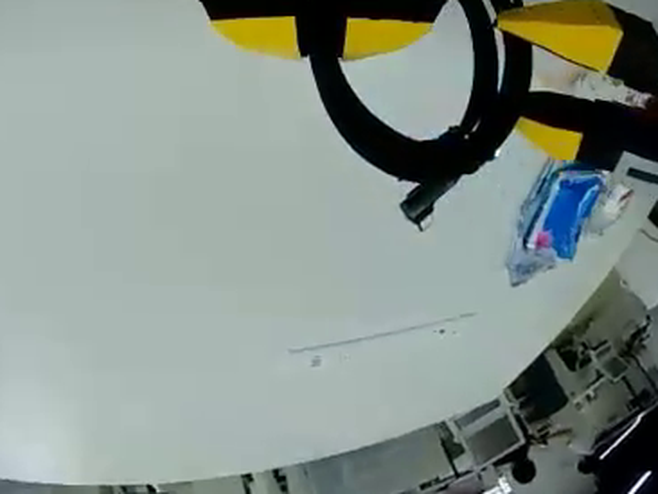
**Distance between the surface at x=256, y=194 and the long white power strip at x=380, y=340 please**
approx. 30.5 cm

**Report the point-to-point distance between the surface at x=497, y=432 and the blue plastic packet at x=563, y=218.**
approx. 281.2 cm

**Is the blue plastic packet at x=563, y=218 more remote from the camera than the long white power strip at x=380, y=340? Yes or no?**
no

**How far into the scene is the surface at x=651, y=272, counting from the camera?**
approx. 156.7 cm

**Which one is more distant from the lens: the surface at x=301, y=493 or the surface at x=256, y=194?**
the surface at x=301, y=493

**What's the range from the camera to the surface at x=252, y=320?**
approx. 38.1 cm

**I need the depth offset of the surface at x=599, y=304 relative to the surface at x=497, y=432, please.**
approx. 111.3 cm

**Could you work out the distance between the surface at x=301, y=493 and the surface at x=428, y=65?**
approx. 272.1 cm

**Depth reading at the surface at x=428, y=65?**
approx. 24.2 cm

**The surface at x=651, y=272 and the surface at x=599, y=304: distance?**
approx. 255.8 cm

